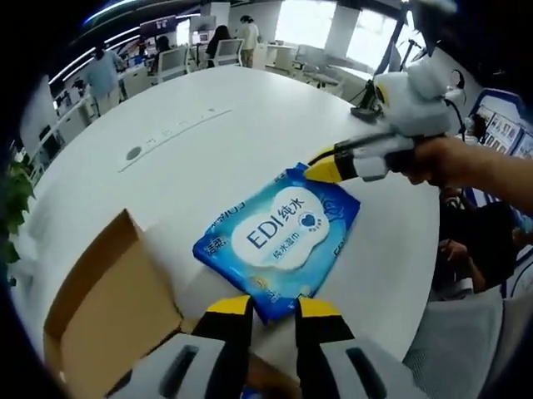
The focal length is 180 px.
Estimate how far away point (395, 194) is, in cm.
29.1
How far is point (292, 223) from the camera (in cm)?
17.7
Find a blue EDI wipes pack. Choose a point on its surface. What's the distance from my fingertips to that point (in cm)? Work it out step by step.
Where the fingertips would meet: at (271, 284), depth ≈ 12.4 cm
Blue EDI wipes pack: at (275, 244), depth ≈ 16.2 cm
Ahead = object depth − fingertip depth = 16.2 − 12.4 = 3.8 cm
Right of the fingertips ≈ 0.3 cm
Down from the fingertips ≈ -2.4 cm
Total distance = √(ahead² + right² + down²) = √(3.8² + 0.3² + (-2.4)²) = 4.5 cm
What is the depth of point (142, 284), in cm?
15.2
